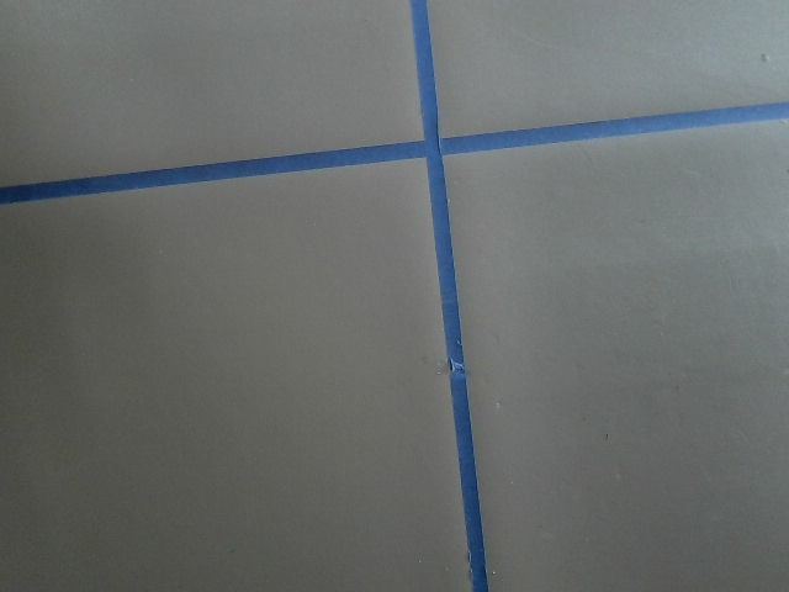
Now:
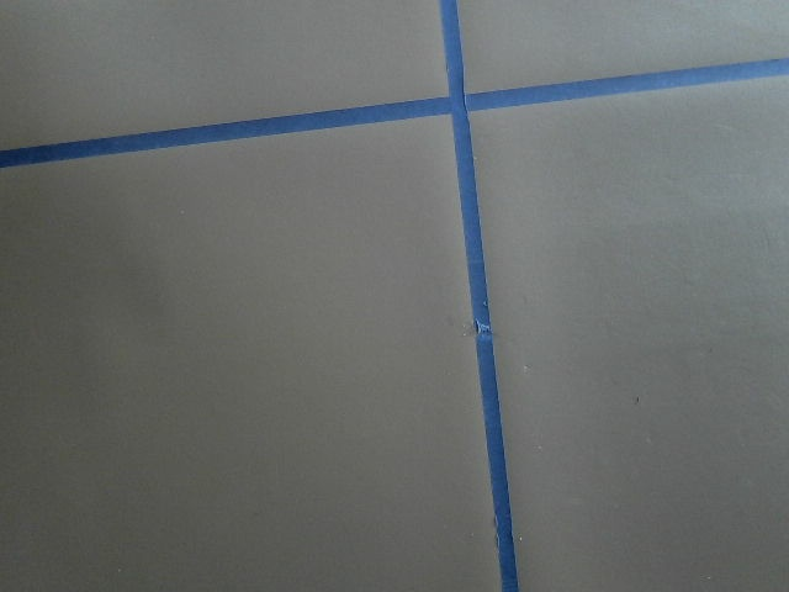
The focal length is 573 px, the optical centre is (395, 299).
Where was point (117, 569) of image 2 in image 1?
out of view
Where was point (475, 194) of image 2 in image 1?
[449, 235]
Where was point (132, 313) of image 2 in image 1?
[110, 351]
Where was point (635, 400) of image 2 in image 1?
[605, 436]
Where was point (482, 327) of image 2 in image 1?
[456, 365]
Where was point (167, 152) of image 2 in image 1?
[145, 192]
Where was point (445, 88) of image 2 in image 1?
[420, 132]
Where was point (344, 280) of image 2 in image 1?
[321, 319]
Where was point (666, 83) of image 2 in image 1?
[634, 129]
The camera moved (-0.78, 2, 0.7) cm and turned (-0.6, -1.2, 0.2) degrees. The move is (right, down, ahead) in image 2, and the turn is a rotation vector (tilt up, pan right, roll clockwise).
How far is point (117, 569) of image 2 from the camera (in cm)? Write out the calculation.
In image 1: out of view, so can't triangulate
Depth by eye ≈ 35.8 cm
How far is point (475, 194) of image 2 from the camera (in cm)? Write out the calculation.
In image 1: (449, 235)
Lens distortion: small
Corrected for the turn = (449, 235) rotated by (0.6, 1.2, -0.2) degrees = (461, 229)
Shift in y = 229 - 194 = 35 px
Pixels from centre = 229 - 299 = -70 px
Depth = (focal length · move down - pixels from centre · move ahead) / shift = (573 · 2 - (-70) · 0.7) / 35 = (1146 - (-49)) / 35 = 1195 / 35 = 34.1 cm
